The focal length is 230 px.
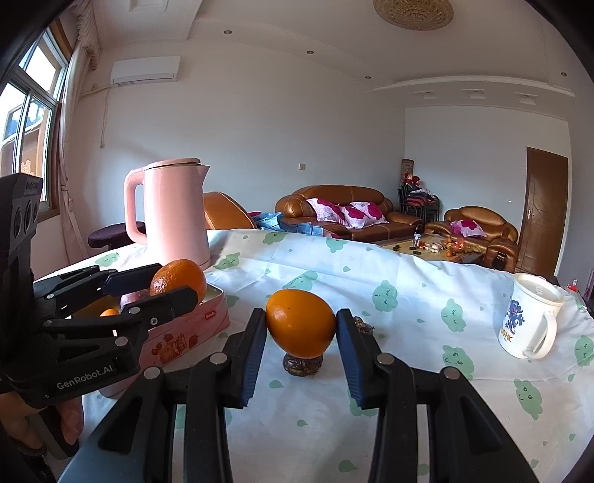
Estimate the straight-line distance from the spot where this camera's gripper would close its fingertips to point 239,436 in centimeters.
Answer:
11.8

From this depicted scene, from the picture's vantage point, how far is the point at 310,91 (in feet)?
8.65

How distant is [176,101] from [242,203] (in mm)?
1511

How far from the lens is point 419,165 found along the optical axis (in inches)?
151.45

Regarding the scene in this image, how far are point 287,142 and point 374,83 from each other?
2.17 metres

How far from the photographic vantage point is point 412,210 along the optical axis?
362.6 cm

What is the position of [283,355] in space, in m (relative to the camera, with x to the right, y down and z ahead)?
(-0.018, 0.109, 0.233)

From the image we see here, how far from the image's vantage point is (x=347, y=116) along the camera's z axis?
10.139 feet

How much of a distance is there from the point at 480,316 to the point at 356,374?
1.118ft

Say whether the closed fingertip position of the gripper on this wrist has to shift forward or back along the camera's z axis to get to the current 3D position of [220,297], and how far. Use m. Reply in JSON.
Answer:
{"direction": "forward", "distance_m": 0.132}

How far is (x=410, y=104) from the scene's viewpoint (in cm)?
350.8

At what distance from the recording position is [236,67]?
1999 millimetres

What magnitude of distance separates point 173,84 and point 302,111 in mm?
1746

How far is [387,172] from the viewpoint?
391.0cm

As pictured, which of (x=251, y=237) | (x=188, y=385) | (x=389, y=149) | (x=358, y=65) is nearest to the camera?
(x=188, y=385)

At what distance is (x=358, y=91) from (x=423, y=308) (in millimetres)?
4051

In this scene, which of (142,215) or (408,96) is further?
(408,96)

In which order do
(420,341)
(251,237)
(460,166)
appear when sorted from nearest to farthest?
(420,341), (251,237), (460,166)

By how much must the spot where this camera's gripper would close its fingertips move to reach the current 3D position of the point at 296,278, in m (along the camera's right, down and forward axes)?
(-0.007, 0.005, 0.279)

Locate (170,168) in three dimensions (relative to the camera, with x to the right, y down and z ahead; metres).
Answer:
(-0.235, -0.159, 0.346)

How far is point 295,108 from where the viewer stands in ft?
8.60

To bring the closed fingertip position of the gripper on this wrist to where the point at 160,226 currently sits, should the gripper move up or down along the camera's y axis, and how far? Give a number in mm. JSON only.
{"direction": "up", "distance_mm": 94}

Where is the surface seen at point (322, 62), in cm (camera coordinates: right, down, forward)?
(34.7, -291.7, 250.1)

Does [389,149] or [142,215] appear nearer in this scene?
[142,215]

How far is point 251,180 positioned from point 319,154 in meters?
1.10

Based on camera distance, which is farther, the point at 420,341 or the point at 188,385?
the point at 420,341

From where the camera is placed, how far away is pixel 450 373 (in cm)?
6.1
